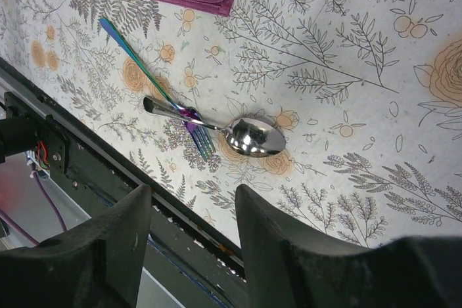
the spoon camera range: 0.256 meters
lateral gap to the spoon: right by 0.055 meters
